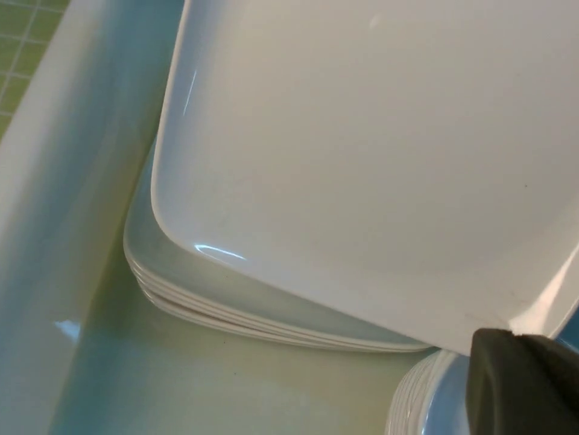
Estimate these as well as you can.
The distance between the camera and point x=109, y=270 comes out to 0.40 meters.
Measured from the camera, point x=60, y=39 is 0.31 meters away.
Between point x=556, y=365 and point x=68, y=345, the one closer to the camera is point x=556, y=365.
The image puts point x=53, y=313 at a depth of 0.33 meters.
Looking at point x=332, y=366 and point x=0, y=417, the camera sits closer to point x=0, y=417.
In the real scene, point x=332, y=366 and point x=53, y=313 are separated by 0.19 meters, point to point.
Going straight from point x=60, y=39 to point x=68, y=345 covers 0.19 meters.
